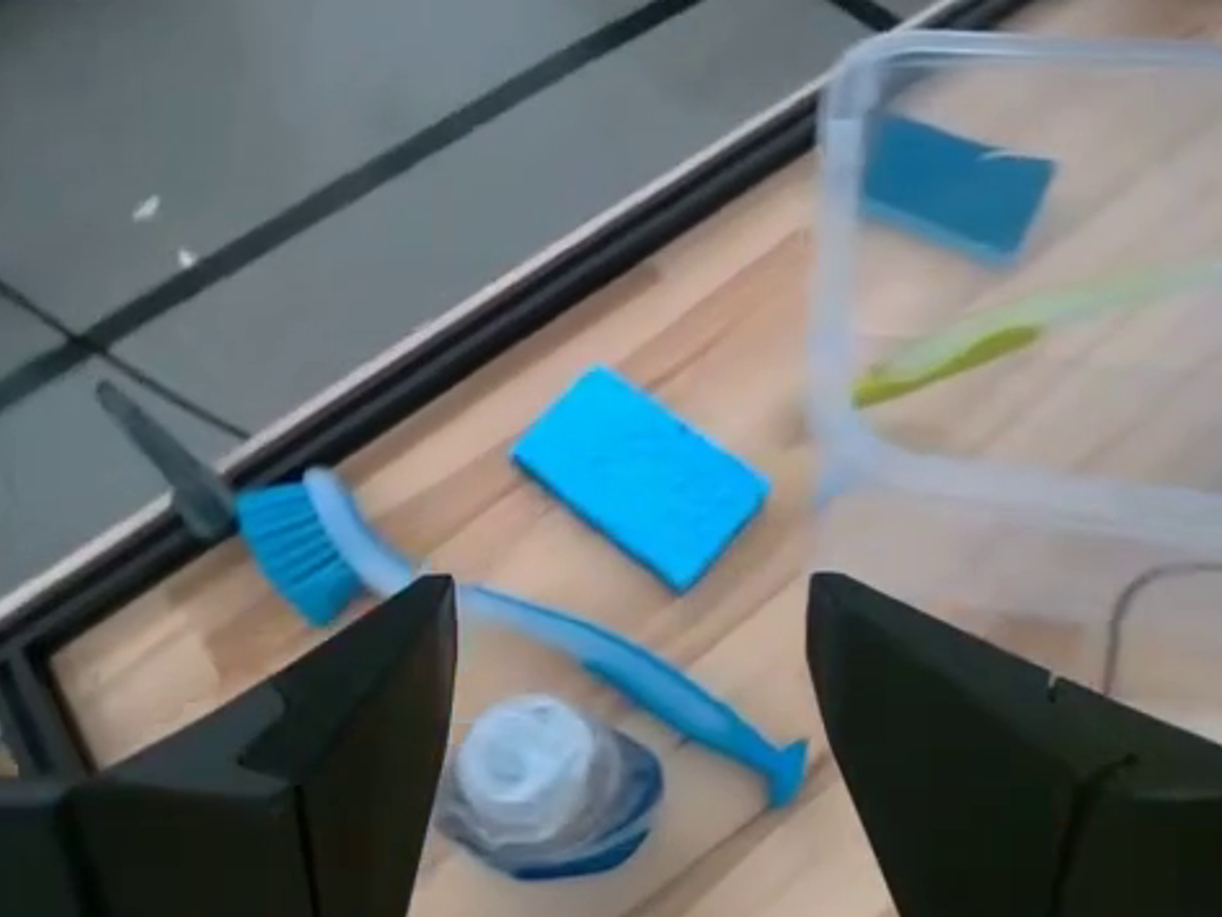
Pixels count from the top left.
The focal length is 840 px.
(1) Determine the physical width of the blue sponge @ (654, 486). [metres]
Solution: roughly 0.065 m
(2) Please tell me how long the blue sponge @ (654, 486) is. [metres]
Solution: roughly 0.103 m
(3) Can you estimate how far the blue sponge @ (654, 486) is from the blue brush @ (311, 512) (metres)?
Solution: roughly 0.152 m
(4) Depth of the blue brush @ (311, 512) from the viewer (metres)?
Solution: roughly 0.363 m
